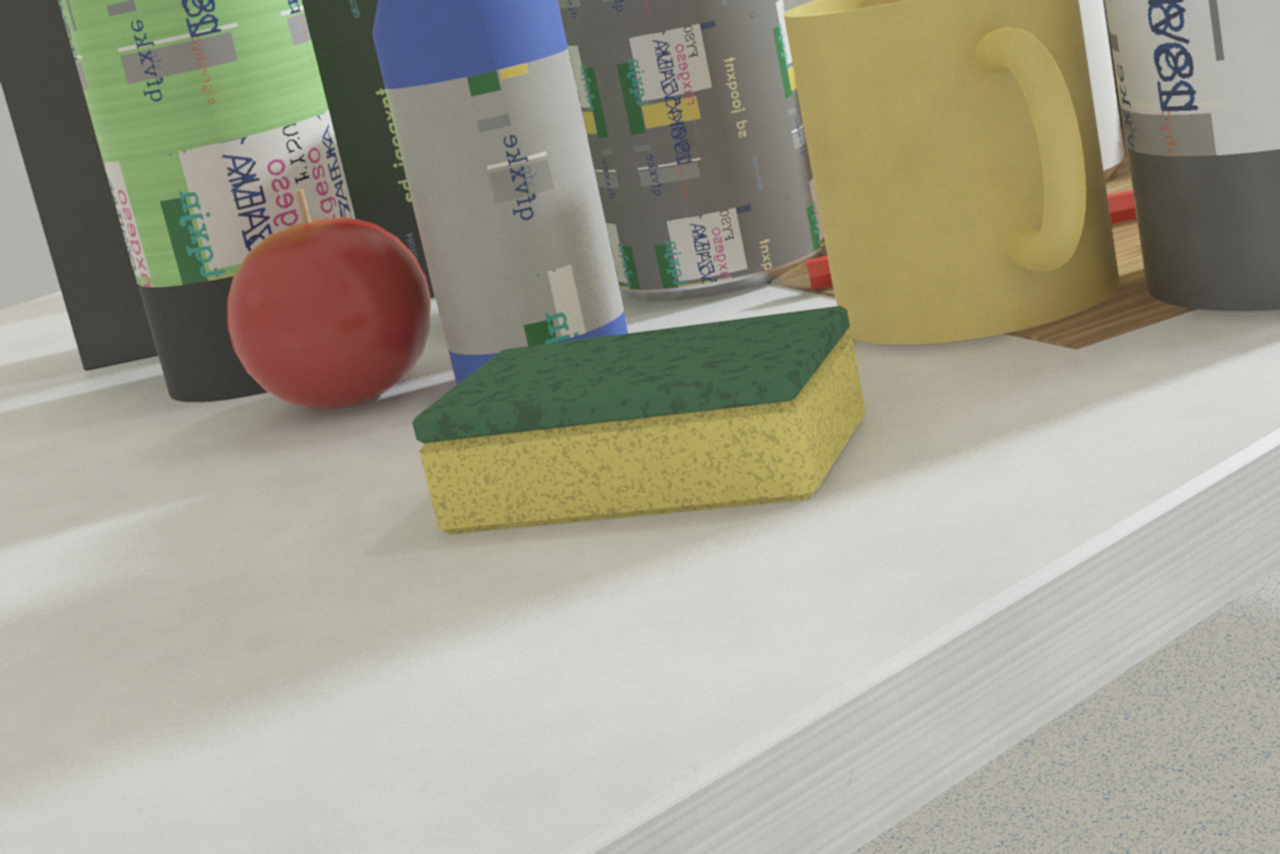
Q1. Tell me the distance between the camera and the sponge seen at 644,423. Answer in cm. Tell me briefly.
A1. The sponge seen at 644,423 sits about 43.3 centimetres away.

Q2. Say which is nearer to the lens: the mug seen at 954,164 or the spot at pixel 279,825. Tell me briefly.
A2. I'd say the spot at pixel 279,825.

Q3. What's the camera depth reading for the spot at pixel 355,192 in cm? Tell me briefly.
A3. 74.1 centimetres or so.

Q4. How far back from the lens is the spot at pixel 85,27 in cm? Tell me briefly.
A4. 62.8 centimetres from the camera.

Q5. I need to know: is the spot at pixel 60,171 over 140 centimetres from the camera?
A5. Nope.

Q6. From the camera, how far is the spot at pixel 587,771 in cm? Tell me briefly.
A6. The depth is 31.9 centimetres.

